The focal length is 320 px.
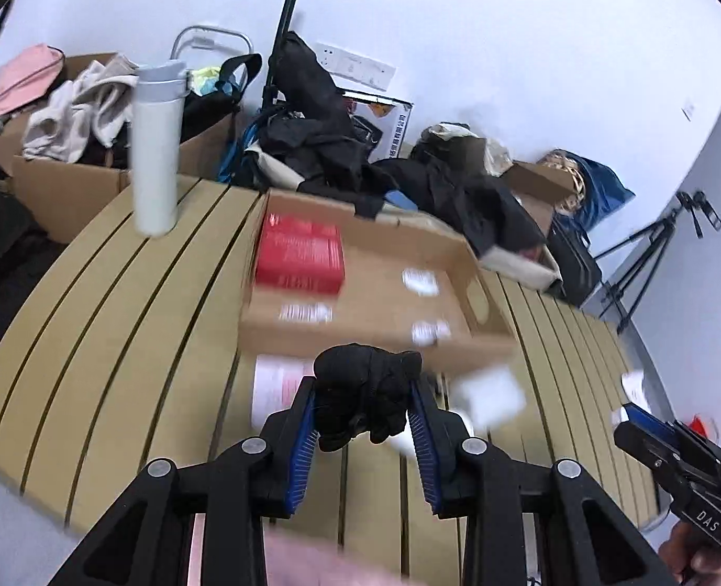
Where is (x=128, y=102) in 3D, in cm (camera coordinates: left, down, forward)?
(42.7, -35.4, 39.8)

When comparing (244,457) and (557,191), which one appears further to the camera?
(557,191)

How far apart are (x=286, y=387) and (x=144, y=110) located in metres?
0.325

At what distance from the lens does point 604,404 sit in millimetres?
452

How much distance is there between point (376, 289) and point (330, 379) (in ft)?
1.064

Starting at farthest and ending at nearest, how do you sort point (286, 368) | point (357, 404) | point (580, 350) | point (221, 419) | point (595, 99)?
point (595, 99) → point (580, 350) → point (286, 368) → point (221, 419) → point (357, 404)

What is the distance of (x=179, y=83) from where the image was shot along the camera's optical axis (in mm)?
246

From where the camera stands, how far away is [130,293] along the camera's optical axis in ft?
0.972

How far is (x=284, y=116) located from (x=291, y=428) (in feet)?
2.314

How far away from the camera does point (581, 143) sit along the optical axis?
0.868 meters

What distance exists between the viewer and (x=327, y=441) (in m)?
0.120

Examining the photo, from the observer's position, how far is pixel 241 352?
30.5 centimetres

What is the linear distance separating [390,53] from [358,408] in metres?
1.007

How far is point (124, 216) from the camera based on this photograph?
0.368 m

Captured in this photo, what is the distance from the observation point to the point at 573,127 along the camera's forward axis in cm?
83.4

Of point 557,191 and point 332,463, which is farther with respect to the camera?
point 557,191

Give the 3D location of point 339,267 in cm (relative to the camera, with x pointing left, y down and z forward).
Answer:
(2.5, -3.1, 38.5)

